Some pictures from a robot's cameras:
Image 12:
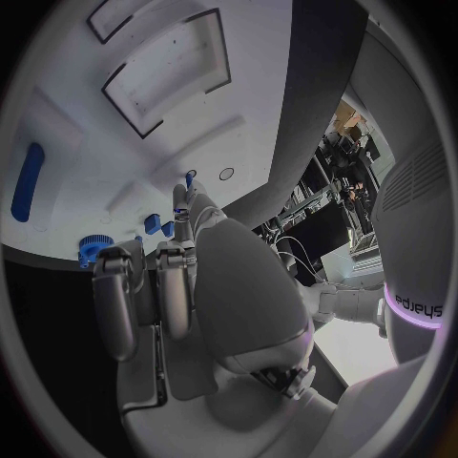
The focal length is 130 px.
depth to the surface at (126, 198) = 4.8 in
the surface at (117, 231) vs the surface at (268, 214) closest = The surface at (117, 231)
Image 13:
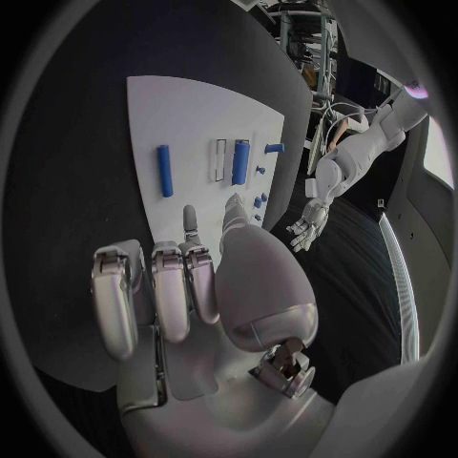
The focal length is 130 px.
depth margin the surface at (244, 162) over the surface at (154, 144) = 3.4 in
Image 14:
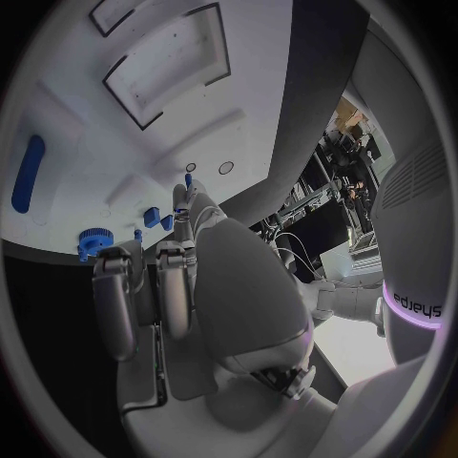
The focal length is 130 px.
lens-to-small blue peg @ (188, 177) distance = 5.2 in
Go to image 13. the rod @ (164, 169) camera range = 5.0 in
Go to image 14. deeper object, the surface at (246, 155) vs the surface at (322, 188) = The surface at (322, 188)
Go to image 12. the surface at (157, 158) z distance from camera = 4.2 in
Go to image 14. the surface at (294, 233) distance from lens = 51.1 in
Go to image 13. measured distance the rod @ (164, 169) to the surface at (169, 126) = 1.7 in
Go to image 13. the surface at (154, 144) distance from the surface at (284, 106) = 14.9 in
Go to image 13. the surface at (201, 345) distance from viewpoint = 2.4 in
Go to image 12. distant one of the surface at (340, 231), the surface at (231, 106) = The surface at (340, 231)
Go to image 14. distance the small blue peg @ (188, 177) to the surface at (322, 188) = 51.3 in
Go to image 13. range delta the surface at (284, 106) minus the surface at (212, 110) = 5.5 in
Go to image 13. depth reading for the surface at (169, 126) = 4.8 in
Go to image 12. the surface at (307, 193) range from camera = 51.3 in
